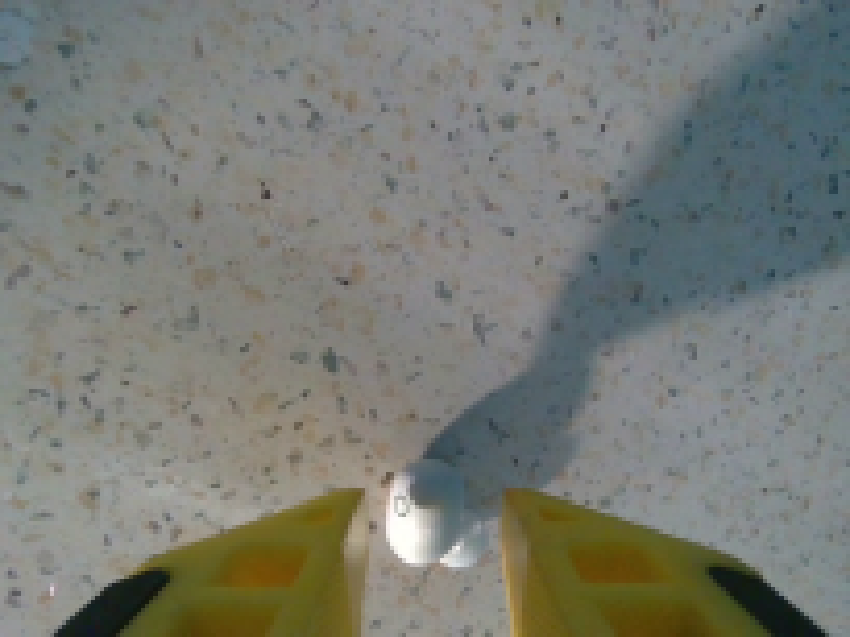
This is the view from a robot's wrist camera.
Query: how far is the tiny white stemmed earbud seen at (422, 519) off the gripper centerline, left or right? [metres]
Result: left 0.002 meters
